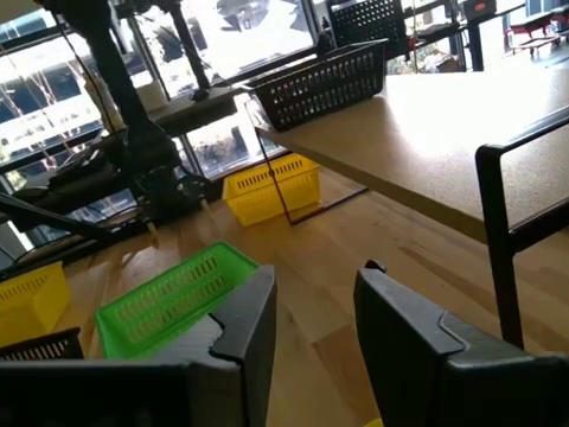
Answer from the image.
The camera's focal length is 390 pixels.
The green basket located at (173,300) sits 16.5 in from the camera.
Comparing the wooden bench located at (452,136) with the yellow basket located at (272,191), the nearer to the camera is the wooden bench.
The straight-line distance between the yellow basket located at (272,191) and the wooden bench located at (452,136) is 14.0 in.
distance from the surface at (39,214) to the black basket located at (324,83) is roughly 22.2 in
Of the black basket located at (324,83) and the surface at (215,113), the one farther from the camera is the surface at (215,113).
From the surface at (503,237) to the green basket located at (173,300) it is 13.8 in.
